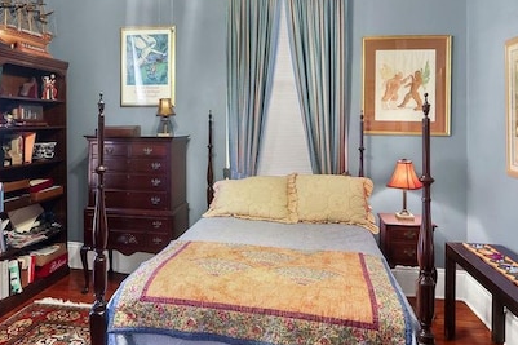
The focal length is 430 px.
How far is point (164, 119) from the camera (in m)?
4.062
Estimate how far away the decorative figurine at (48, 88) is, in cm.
405.9
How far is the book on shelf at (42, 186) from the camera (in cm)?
391.0
